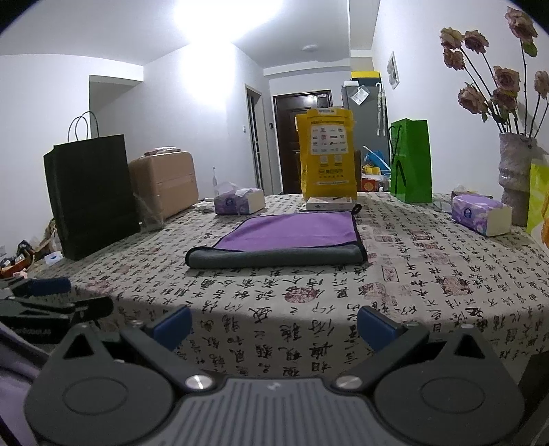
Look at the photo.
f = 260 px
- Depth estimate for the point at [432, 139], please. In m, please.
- Estimated at 1.337 metres.
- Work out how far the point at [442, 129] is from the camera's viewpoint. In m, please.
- Estimated at 1.141 metres.
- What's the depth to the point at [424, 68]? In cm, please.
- Looks like 113.6 centimetres.
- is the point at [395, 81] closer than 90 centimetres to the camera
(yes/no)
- no
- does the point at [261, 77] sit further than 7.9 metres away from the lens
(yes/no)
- no
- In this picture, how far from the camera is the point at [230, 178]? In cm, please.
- It's roughly 316.4 centimetres from the lens.
